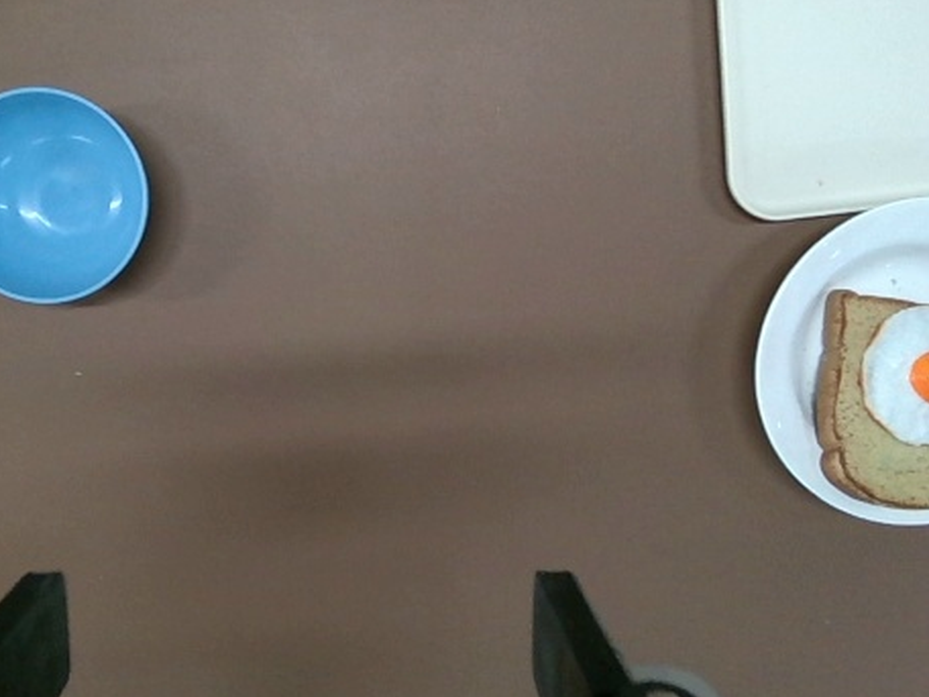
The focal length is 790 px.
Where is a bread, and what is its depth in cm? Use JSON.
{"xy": [883, 469], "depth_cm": 51.9}
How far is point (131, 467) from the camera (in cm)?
56.2
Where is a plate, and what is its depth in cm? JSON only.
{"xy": [927, 249], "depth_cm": 52.1}
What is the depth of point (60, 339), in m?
0.55
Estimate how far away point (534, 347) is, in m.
0.55
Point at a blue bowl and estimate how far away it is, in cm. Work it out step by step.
Position in the image: (41, 180)
Edges: (41, 88), (41, 302)
Span in the image = 302 - 88 = 214 px
True span ≈ 13.5 cm
Distance from the camera = focal length · true span / span in the image = 790 · 13.5 / 214 = 49.8 cm
